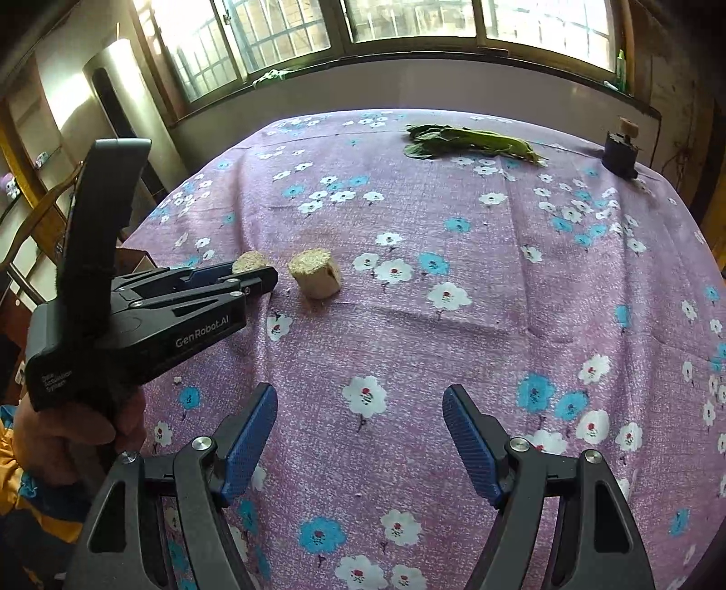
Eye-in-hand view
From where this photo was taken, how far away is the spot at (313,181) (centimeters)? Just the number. 31.1
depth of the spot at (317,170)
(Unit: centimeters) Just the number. 32.9
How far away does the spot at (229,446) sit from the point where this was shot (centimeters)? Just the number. 7.1
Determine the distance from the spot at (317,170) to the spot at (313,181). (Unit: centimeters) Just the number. 3.1
